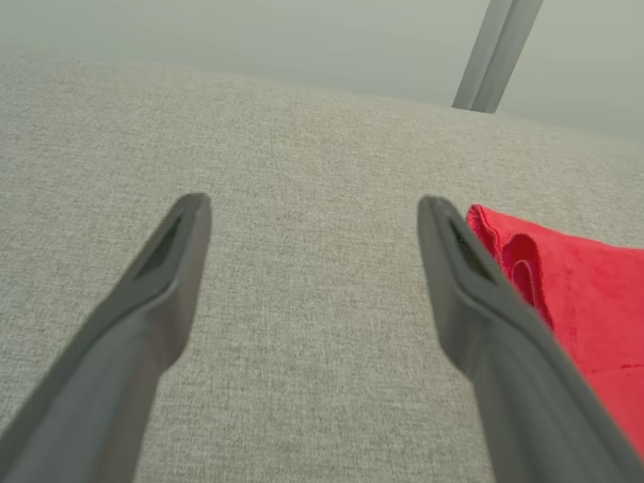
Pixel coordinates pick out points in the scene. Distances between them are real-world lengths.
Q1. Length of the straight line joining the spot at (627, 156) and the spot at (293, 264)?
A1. approx. 0.341 meters

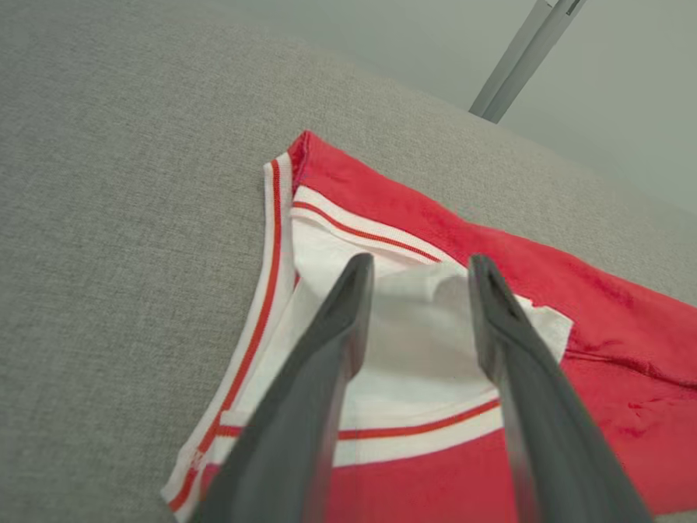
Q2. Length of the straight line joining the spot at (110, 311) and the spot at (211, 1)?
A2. approx. 0.316 meters

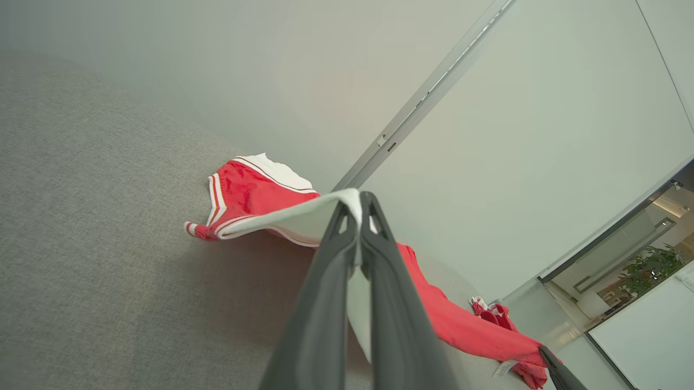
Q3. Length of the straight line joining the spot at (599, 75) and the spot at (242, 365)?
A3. approx. 1.146 meters

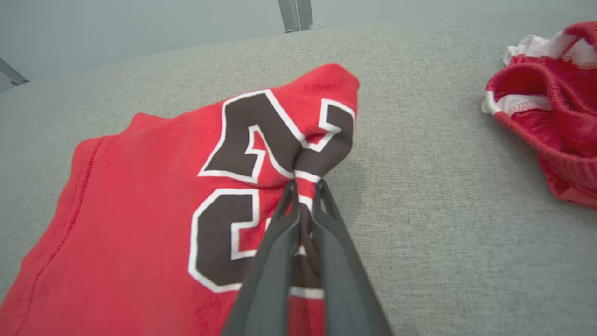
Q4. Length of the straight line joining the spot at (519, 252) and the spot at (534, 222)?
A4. approx. 0.022 meters

